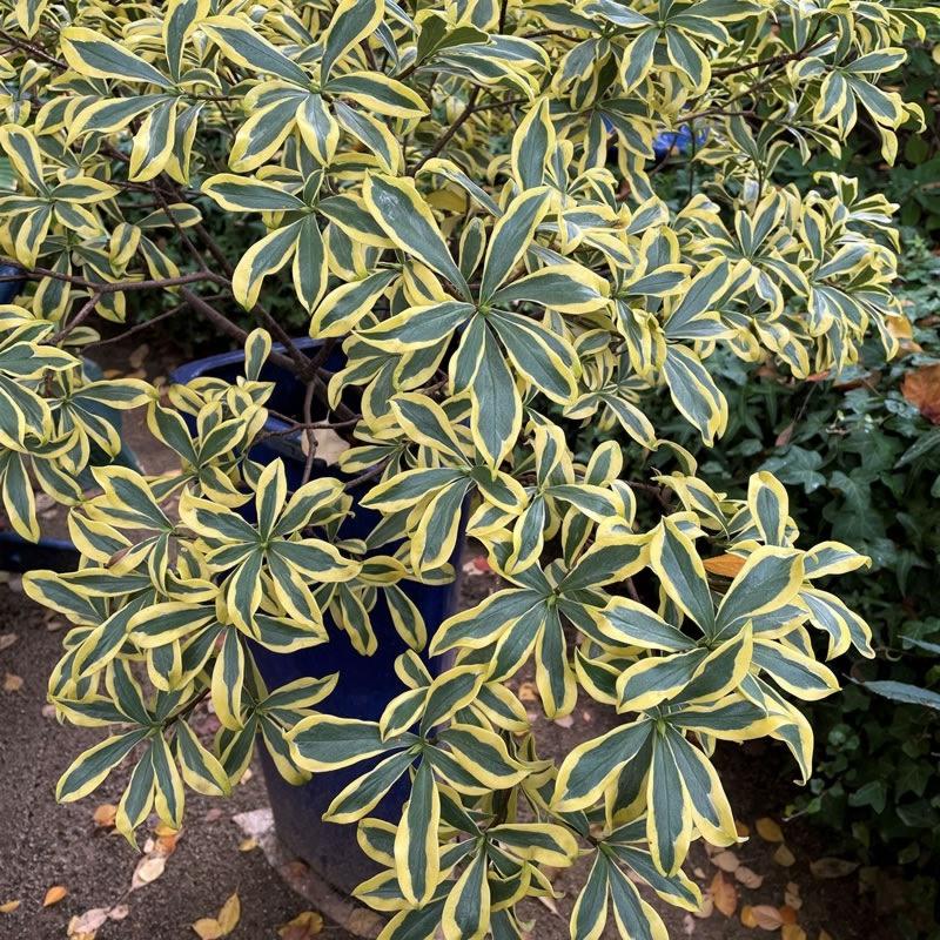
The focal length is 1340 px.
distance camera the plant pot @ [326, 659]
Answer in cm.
100.3

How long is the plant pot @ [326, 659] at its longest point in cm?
42.0

